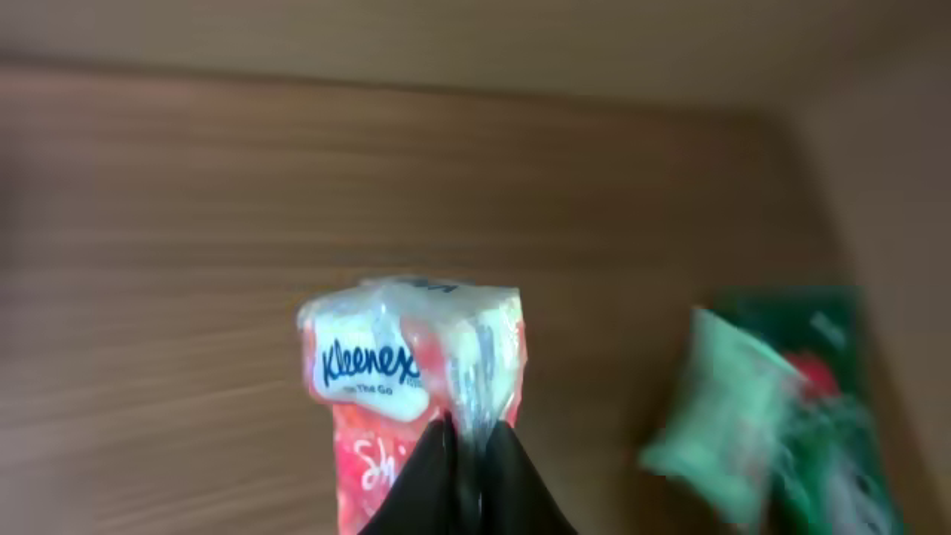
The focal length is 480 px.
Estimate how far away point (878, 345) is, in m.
0.431
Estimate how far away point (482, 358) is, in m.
0.099
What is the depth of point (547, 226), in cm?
33.4
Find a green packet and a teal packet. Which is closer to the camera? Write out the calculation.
Green packet: pixel (834, 498), depth: about 35.5 cm
Teal packet: pixel (715, 448), depth: about 31.4 cm
Compare the depths: 31.4 < 35.5
Closer: teal packet
